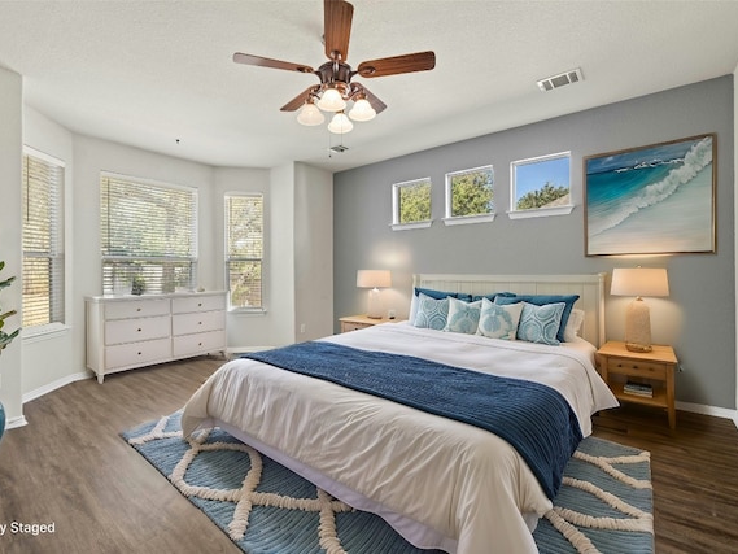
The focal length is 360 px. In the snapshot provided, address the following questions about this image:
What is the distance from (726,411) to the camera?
303 cm

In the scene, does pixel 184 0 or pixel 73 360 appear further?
pixel 73 360

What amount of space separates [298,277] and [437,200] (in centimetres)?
217

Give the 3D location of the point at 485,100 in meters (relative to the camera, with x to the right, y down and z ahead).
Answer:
(1.02, -1.56, 3.28)

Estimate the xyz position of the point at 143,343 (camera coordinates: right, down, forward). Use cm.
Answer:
(-268, 79, 419)

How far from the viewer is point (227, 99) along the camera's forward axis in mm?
3141

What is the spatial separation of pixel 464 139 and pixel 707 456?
11.5ft

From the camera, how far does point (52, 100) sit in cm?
312

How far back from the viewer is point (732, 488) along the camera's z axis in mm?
2123

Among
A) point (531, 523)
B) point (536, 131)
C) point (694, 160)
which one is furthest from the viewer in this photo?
point (536, 131)

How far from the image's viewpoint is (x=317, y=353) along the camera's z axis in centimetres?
268

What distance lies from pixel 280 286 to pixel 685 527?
457cm

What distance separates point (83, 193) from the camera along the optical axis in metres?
3.99

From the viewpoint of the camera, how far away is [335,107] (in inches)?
82.4

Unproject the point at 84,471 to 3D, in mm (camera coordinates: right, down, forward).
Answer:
(-1751, 1198, 2156)

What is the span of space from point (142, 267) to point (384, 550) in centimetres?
439

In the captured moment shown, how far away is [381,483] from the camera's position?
164cm

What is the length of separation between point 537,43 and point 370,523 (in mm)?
3048

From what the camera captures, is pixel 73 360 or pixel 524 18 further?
pixel 73 360

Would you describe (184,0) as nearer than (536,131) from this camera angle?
Yes

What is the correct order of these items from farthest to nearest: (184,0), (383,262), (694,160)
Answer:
(383,262), (694,160), (184,0)

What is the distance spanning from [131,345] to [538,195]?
480cm

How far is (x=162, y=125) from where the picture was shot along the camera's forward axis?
3692mm
